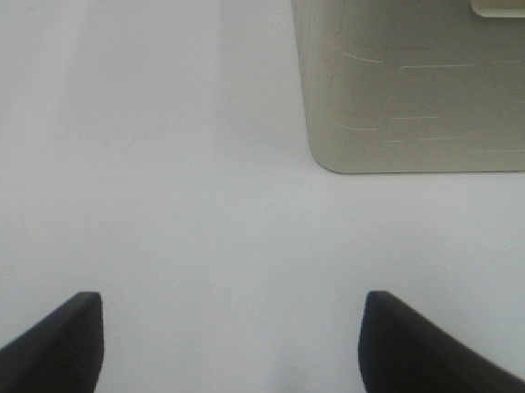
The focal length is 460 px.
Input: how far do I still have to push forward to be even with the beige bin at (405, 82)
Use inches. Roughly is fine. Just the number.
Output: 9
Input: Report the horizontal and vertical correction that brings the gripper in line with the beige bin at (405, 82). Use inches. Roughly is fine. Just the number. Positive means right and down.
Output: [5, -2]
